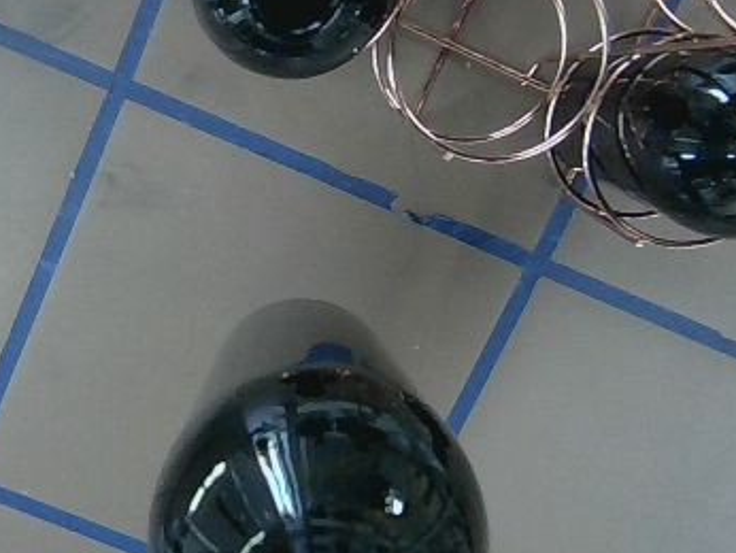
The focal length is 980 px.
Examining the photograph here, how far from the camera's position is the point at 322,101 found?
1.644 ft

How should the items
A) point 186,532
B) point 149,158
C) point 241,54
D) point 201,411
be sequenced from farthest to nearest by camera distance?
point 149,158
point 241,54
point 201,411
point 186,532

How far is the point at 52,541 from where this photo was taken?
0.552 meters

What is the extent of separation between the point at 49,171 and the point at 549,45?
0.864 ft

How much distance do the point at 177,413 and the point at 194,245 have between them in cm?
9.6

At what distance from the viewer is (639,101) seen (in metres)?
0.380

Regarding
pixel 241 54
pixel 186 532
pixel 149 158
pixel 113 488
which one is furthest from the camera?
pixel 113 488

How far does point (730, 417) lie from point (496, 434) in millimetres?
128

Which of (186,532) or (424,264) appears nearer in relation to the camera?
(186,532)

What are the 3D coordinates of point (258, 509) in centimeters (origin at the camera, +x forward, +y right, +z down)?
(17.2, -1.9, 4.1)

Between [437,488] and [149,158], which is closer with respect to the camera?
[437,488]

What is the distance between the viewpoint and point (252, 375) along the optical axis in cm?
21.0

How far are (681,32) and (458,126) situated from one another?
11.4 cm

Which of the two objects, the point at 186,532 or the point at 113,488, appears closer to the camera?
the point at 186,532

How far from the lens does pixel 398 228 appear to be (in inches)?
20.57

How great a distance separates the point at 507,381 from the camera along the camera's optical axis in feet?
1.807

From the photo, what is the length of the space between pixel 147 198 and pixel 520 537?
0.284 m

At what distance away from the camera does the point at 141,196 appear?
1.658 ft

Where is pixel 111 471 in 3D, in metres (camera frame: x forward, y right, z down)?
(0.545, -0.144, 0.110)

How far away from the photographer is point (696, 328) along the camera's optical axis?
55.3 cm

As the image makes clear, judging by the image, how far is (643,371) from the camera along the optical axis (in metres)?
0.556

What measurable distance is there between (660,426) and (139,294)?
29.5cm

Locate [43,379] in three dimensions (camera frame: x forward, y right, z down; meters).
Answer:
(0.527, -0.178, 0.057)
